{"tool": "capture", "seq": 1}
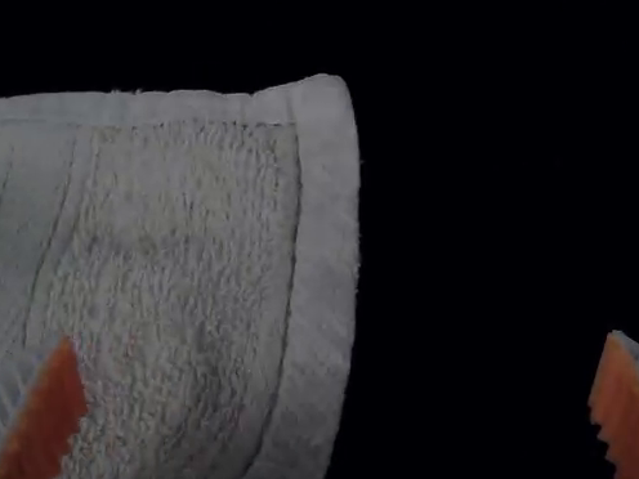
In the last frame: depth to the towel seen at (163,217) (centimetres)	16
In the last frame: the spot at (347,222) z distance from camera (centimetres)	15
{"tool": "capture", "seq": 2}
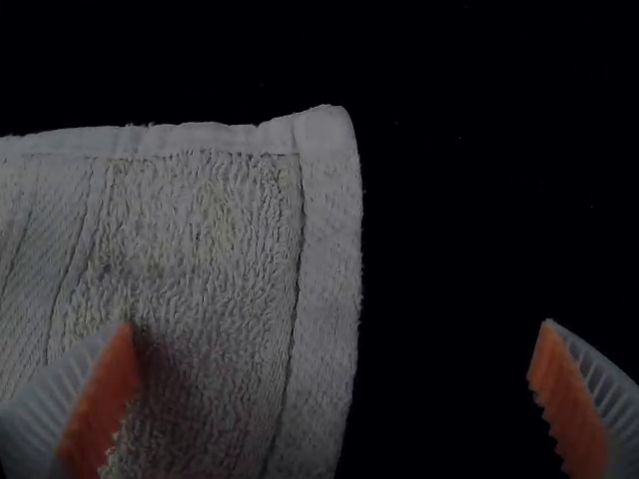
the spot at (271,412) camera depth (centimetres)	12
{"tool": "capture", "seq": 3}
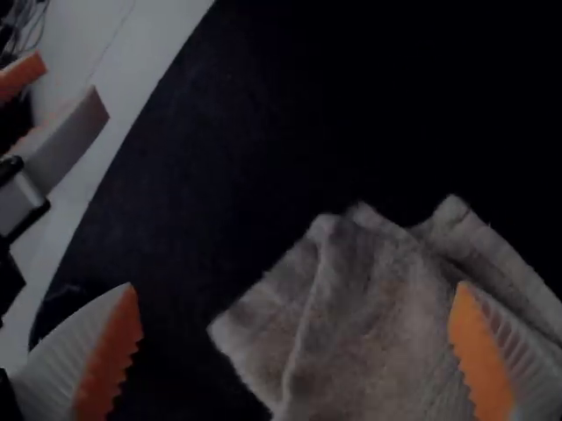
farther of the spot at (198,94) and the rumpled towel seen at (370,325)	spot at (198,94)
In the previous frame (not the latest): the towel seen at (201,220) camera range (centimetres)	13
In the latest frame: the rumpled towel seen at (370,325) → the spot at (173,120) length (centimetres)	24
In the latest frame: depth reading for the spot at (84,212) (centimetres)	44
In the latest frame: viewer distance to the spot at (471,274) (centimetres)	17
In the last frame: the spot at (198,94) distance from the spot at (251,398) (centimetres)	22
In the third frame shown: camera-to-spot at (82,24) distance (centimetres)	61
